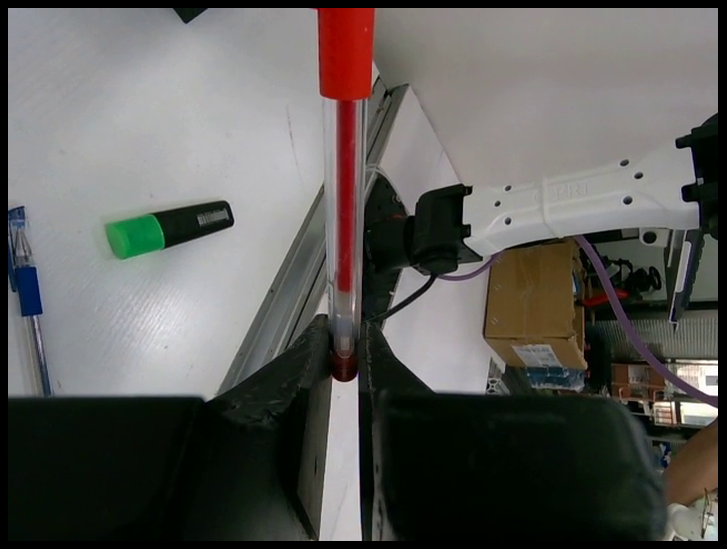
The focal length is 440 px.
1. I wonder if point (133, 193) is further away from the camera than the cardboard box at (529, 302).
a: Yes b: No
b
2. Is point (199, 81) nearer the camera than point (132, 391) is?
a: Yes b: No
b
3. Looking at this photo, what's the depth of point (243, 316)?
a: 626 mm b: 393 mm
b
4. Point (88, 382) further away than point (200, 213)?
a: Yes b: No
b
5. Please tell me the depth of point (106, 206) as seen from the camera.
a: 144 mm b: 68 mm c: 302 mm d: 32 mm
c
